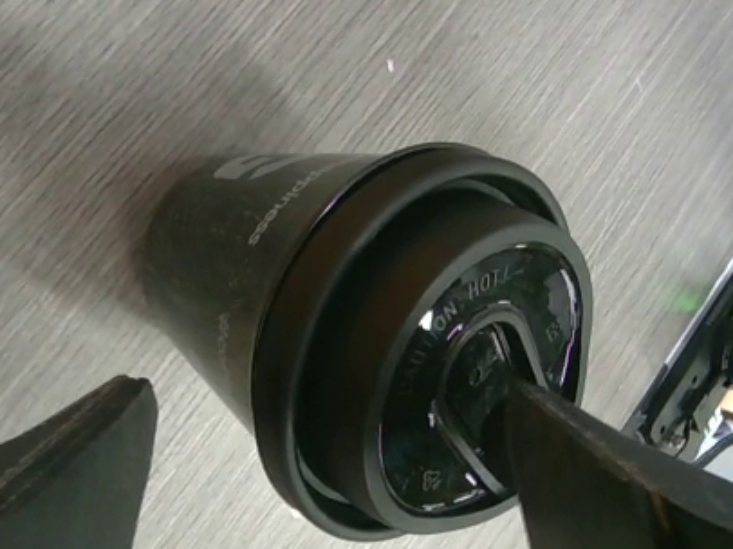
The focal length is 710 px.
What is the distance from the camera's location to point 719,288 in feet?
1.548

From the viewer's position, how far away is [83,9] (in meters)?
0.184

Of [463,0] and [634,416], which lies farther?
[634,416]

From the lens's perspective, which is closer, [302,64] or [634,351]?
[302,64]

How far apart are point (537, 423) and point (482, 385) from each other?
0.075ft

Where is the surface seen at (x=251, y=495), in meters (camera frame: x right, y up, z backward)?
(-0.043, -0.083, -0.261)

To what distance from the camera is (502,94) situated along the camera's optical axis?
0.293 m

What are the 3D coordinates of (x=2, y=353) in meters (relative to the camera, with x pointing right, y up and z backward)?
(-0.101, -0.022, -0.191)

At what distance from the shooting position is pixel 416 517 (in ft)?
0.470

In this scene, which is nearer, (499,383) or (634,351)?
(499,383)

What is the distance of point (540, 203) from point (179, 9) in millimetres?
116

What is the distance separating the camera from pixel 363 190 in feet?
0.439

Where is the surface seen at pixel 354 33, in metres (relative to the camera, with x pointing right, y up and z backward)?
(-0.004, 0.080, -0.240)

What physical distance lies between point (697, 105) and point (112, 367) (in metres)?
0.337

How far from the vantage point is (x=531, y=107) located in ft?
1.006

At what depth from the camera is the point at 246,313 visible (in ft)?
0.451

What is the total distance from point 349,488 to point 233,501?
0.136 metres

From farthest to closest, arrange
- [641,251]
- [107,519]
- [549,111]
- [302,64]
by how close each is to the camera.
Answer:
[641,251] → [549,111] → [302,64] → [107,519]

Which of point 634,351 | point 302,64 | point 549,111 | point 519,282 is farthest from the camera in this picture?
point 634,351

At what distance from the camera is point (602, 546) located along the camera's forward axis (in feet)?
0.312

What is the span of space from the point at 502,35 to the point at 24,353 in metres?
0.210

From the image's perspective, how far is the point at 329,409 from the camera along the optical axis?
12.9 centimetres

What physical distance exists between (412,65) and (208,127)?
84 millimetres
